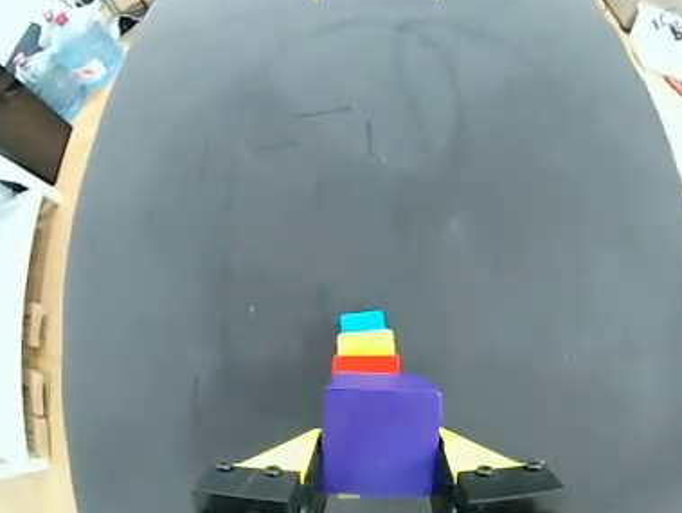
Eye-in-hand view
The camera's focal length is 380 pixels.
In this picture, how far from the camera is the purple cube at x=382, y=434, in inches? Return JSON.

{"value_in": 3.3}

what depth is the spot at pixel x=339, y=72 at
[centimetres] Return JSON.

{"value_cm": 36.5}

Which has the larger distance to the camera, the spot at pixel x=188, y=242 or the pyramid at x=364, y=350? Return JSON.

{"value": "spot at pixel x=188, y=242"}

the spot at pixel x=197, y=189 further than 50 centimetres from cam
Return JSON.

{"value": false}

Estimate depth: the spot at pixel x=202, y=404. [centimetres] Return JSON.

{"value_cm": 29.1}

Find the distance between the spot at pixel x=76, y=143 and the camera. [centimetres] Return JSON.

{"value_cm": 142.3}

